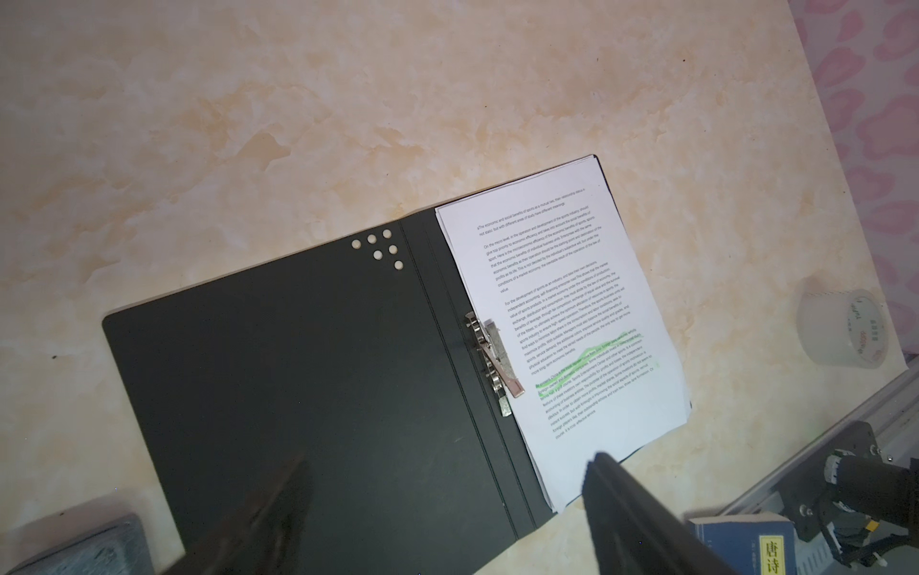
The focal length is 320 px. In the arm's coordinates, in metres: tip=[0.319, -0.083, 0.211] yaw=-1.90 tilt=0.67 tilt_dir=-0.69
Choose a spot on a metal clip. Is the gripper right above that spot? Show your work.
Metal clip: pixel (502, 380)
Spot straight below the gripper: (381, 384)
Gap right in the picture ≈ 0.116 m
Gap up in the picture ≈ 0.001 m
Picture right, in the arm's axes = (cos(yaw), sin(yaw)) = (cos(-1.90), sin(-1.90)) = (-0.323, -0.946)
Picture up, in the arm's axes = (-sin(yaw), cos(yaw)) = (0.946, -0.323)
Move = gap right × picture right + gap up × picture up = 0.116 × (-0.323, -0.946) + 0.001 × (0.946, -0.323) = (-0.037, -0.110) m
New position = tip + move = (0.319, -0.083) + (-0.037, -0.110) = (0.282, -0.193) m
Distance to move = √((-0.037)² + (-0.110)²) = 0.116 m
Lined up (within 0.02 m)? 0.116 ≥ 0.02, so no
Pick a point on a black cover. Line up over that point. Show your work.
Black cover: pixel (314, 354)
Spot straight below the gripper: (381, 384)
Gap right in the picture ≈ -0.057 m
Gap up in the picture ≈ 0.026 m
Picture right, in the arm's axes = (cos(yaw), sin(yaw)) = (cos(-1.90), sin(-1.90)) = (-0.323, -0.946)
Picture up, in the arm's axes = (-sin(yaw), cos(yaw)) = (0.946, -0.323)
Move = gap right × picture right + gap up × picture up = -0.057 × (-0.323, -0.946) + 0.026 × (0.946, -0.323) = (0.043, 0.046) m
New position = tip + move = (0.319, -0.083) + (0.043, 0.046) = (0.362, -0.037) m
Distance to move = √(0.043² + 0.046²) = 0.063 m
Lined up to begin with (within 0.02 m)? 0.063 ≥ 0.02, so no
